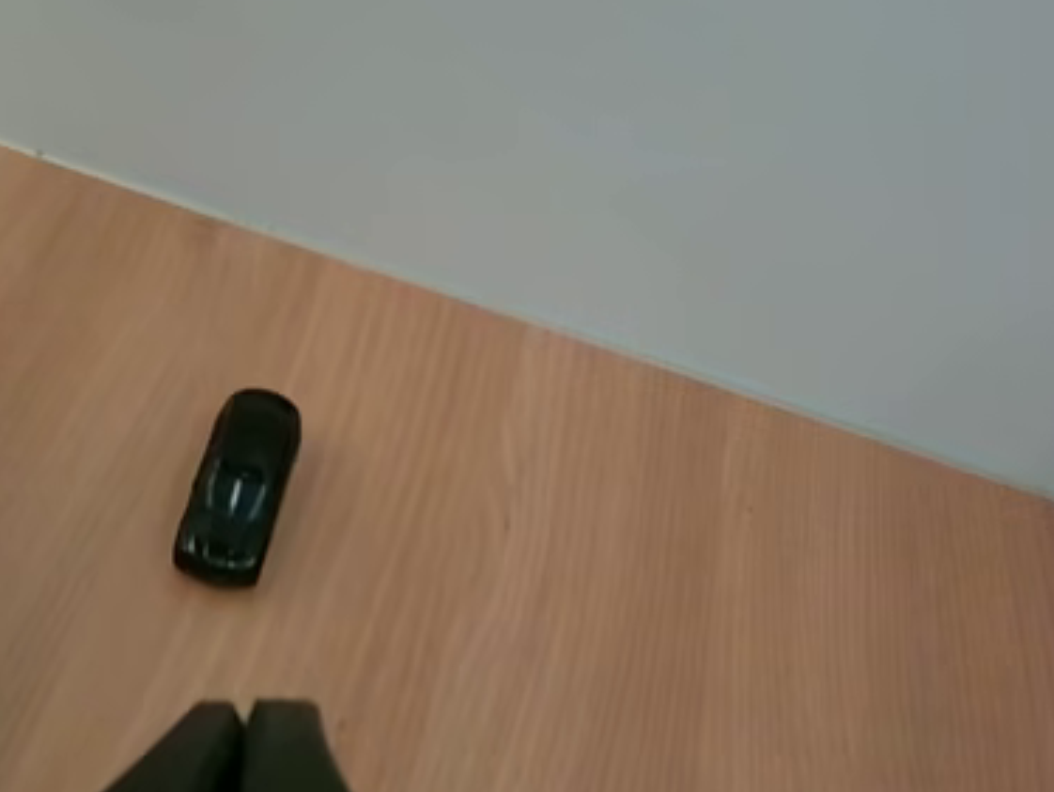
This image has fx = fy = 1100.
Please report the distance between the lens and the small black car. In centimeters, please. Return JSON. Answer: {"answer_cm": 33.8}
What's the small black car's width in centimeters? Return JSON. Answer: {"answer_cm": 2.8}
